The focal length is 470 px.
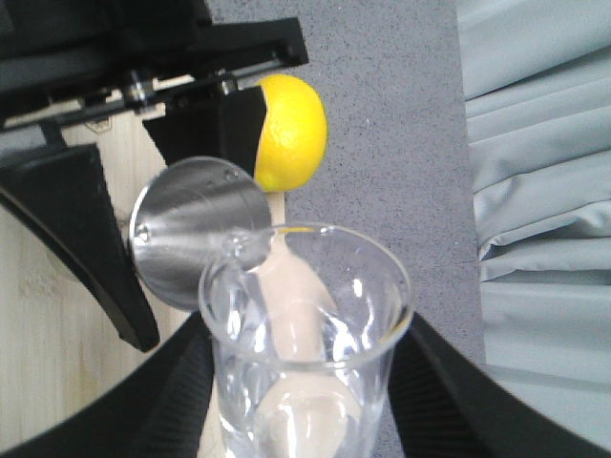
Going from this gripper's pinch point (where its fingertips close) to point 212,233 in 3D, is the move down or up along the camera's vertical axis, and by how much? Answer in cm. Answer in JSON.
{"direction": "up", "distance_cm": 2.8}

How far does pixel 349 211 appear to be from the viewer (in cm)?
43.4

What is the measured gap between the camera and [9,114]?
0.369 ft

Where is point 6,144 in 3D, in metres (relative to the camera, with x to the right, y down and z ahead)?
(-0.066, -0.016, 0.103)

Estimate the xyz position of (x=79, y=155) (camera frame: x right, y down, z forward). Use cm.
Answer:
(-5.3, -1.5, 10.8)

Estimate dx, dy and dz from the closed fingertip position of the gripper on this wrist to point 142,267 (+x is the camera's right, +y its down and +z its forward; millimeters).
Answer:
(-44, -19, 5)

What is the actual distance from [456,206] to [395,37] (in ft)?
0.678

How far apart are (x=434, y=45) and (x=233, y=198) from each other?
0.494 metres

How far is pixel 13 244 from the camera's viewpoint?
9.25 inches

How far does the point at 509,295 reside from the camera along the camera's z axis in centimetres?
55.4

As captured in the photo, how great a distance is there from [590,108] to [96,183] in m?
0.512

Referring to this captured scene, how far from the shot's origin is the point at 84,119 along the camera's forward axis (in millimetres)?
134

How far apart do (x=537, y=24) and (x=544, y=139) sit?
0.436ft

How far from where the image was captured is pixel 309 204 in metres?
0.399

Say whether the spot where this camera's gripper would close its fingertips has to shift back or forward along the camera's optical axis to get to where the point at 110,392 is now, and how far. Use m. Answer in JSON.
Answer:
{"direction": "back", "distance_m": 0.038}

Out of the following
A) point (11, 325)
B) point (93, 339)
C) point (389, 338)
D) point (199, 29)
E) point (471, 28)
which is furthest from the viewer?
point (471, 28)

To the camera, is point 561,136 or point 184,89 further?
point 561,136

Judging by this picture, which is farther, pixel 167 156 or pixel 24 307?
pixel 24 307

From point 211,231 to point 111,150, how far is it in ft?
0.527

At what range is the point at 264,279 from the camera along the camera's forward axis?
119 mm

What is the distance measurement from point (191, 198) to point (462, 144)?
20.02 inches

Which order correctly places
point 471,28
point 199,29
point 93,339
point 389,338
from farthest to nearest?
point 471,28 > point 93,339 > point 199,29 > point 389,338

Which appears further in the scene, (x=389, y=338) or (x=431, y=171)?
(x=431, y=171)

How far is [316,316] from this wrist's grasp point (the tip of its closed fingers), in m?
0.008

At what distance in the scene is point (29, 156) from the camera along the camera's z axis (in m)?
0.104

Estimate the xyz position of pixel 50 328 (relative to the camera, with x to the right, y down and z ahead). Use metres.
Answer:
(-0.133, 0.056, 0.243)

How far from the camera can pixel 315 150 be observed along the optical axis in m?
0.291
